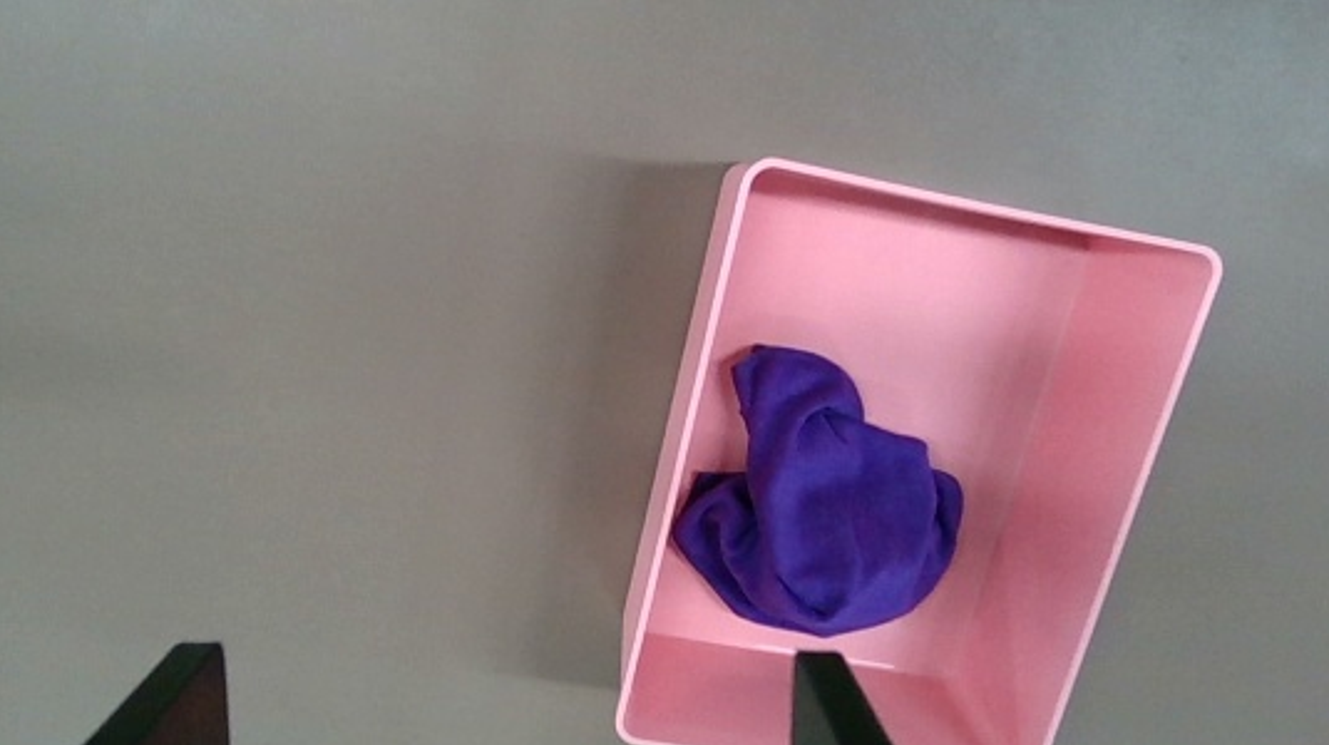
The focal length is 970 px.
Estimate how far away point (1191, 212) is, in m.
0.560
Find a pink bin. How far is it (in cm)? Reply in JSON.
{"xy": [1014, 338], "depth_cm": 57.7}
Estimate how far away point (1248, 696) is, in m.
0.641
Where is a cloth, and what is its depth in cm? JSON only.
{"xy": [820, 540], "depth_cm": 53.4}
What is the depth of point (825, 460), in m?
0.541
